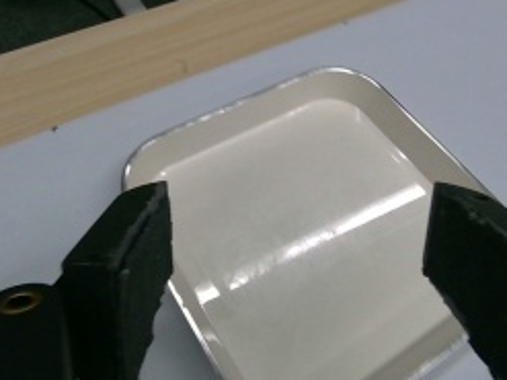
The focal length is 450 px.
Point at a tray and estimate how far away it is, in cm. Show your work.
Location: (300, 171)
Edge pixels: (187, 319), (459, 166)
Size in the image = √((459 - 187)² + (319 - 166)²) = 312 px
Actual size ≈ 16.4 cm
Distance = focal length × actual size / size in the image = 450 × 16.4 / 312 = 23.7 cm
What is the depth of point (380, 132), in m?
0.266
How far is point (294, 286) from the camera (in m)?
0.215
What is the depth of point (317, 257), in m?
0.223
